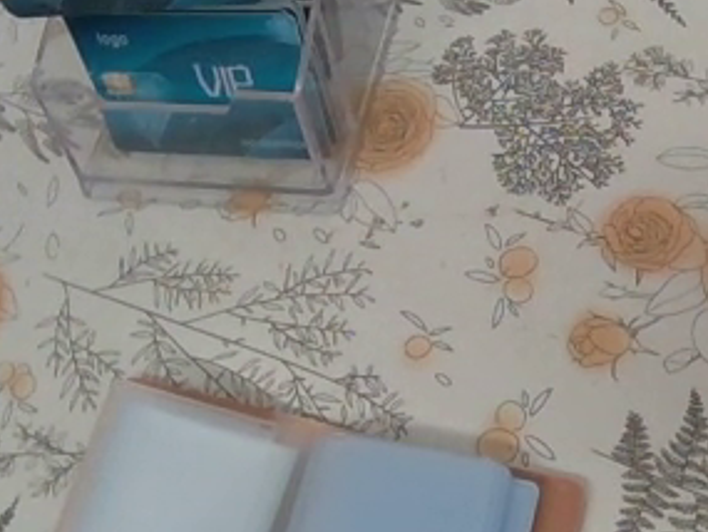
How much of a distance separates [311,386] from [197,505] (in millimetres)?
51

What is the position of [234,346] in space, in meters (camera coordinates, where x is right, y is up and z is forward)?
(-0.039, -0.027, 0.339)

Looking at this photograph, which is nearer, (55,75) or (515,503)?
(515,503)

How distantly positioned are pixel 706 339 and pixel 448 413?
82mm

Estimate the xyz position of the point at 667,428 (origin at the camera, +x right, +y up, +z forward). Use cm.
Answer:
(9.1, -4.8, 27.6)

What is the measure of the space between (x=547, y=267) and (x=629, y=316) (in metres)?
0.032

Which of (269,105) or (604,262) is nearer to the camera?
(604,262)

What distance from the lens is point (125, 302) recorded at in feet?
1.189

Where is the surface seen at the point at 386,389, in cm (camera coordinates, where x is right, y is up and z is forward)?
(1.1, -3.9, 31.2)

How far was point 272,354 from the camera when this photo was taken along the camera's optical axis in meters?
0.332

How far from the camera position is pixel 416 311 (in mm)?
321

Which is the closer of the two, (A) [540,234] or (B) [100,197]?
(A) [540,234]

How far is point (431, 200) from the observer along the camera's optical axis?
338mm

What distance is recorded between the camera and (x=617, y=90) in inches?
13.07

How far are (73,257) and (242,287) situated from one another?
0.071m

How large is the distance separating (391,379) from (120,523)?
9.1cm

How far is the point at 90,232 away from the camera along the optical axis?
0.382m

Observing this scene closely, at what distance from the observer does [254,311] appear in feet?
1.122

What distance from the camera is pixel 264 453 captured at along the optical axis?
30.3cm

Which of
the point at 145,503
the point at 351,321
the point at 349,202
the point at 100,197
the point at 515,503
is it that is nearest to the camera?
the point at 515,503

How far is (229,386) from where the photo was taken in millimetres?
333

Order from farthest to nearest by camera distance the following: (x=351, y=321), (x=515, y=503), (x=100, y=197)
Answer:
(x=100, y=197)
(x=351, y=321)
(x=515, y=503)
